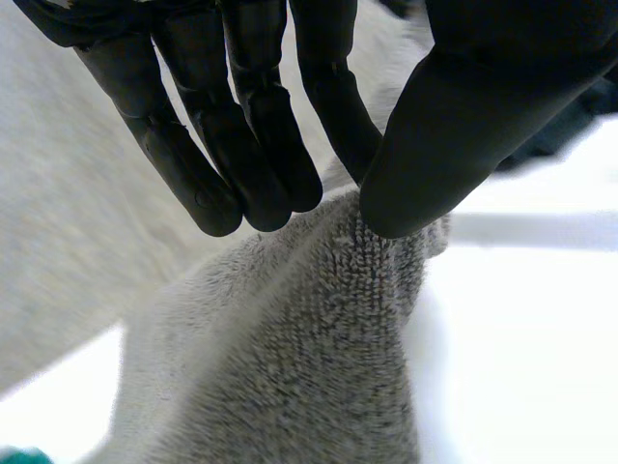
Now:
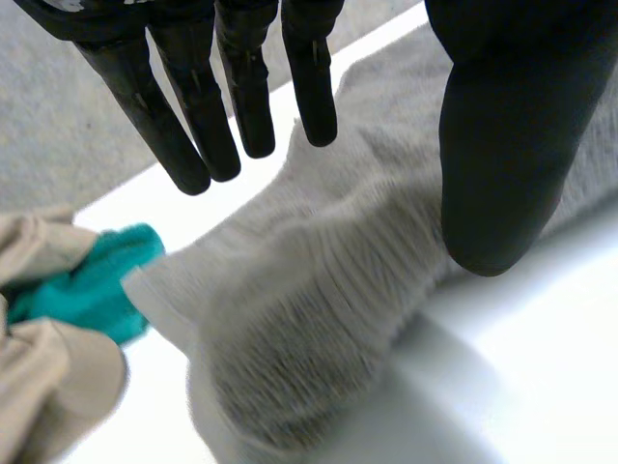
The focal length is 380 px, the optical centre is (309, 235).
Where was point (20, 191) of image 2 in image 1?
out of view
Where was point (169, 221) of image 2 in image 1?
[70, 441]
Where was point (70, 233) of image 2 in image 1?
out of view
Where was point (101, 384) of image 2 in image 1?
out of view
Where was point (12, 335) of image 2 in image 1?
out of view
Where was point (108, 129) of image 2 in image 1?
[48, 311]
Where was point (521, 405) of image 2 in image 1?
out of view
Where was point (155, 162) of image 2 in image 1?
[93, 339]
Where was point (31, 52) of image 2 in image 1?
out of view
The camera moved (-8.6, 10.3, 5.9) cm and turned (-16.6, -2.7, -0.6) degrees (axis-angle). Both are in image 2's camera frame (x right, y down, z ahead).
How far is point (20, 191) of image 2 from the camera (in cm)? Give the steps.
Same point in image 1: out of view, so can't triangulate
Depth by eye ≈ 56.0 cm
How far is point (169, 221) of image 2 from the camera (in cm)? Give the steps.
Same point in image 1: (70, 441)
Lens distortion: small
With the camera's turn undone = (70, 441) rotated by (16.6, 2.7, 0.6) degrees = (115, 309)
Disparity in y = 309 - 221 = 88 px
Pixels from centre = 309 - 235 = 74 px
Depth = (focal length · move down - pixels from centre · move ahead) / disparity = (380 · 10.3 - 74 · 5.9) / 88 = (3914 - 436.6) / 88 = 3477.4 / 88 = 39.5 cm
